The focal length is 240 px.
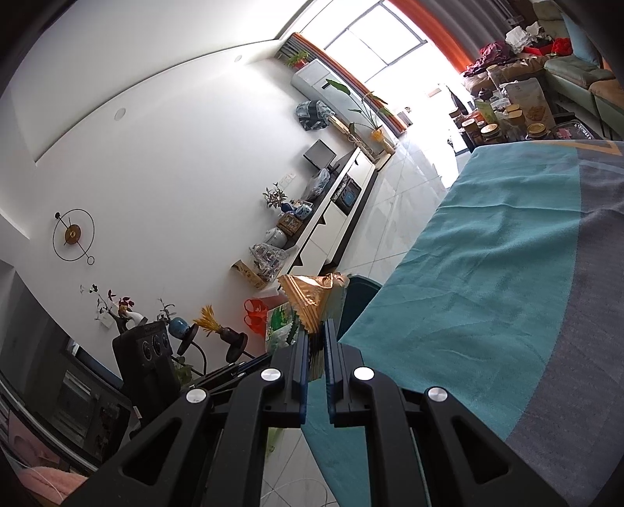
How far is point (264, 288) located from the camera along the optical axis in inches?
69.94

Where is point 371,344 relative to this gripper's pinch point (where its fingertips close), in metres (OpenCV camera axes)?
(0.054, 0.034, 0.087)

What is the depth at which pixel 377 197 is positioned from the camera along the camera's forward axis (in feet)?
7.474

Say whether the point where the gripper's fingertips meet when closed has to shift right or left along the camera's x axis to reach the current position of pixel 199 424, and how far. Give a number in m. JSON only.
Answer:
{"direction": "left", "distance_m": 0.034}

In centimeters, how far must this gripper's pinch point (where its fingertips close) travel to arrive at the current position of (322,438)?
12.1

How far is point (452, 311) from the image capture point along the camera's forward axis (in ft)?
0.556

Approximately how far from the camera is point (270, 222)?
2.139 metres

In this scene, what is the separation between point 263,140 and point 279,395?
266.1 centimetres

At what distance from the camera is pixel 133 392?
0.132 m

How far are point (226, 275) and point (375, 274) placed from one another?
1130mm

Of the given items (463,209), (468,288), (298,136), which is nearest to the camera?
(468,288)

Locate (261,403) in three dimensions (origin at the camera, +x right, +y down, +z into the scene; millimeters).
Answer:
(-16, 41, 64)

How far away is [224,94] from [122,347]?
2.930 meters

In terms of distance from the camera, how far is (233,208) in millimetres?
1947

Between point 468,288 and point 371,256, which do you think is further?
point 371,256

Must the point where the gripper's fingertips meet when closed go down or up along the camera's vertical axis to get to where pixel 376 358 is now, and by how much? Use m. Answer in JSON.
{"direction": "down", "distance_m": 0.042}

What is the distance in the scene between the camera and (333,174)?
2.481 metres

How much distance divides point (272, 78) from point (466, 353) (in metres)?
3.693

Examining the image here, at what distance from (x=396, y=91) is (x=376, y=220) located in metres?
2.682

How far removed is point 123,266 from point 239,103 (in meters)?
2.105

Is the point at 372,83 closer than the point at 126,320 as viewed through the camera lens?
No

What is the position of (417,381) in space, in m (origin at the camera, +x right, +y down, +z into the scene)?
(0.078, 0.084, 0.155)

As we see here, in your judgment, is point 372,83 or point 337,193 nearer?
point 337,193

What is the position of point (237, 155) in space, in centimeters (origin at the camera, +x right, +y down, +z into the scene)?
(-74.0, -111.2, 204.6)

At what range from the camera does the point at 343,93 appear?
2.544 metres

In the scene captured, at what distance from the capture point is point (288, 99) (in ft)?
8.524

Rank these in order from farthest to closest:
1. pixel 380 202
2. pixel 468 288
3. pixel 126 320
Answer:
pixel 380 202, pixel 126 320, pixel 468 288
